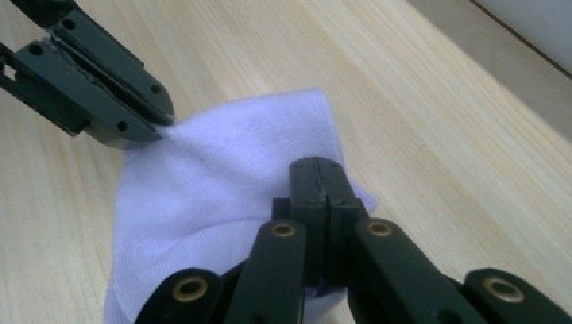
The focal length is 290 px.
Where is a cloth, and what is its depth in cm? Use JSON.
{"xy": [203, 178], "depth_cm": 10.0}
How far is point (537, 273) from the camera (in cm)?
11.1
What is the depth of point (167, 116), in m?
0.097
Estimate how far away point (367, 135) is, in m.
0.132
